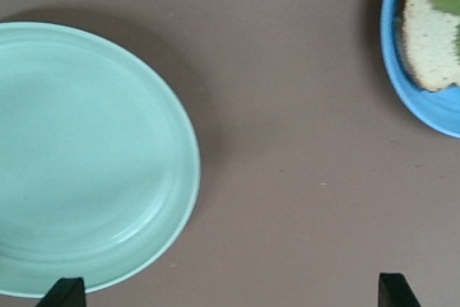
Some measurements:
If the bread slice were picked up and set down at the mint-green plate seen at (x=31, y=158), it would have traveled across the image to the left.
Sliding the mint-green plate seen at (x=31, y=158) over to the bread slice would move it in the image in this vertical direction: up.
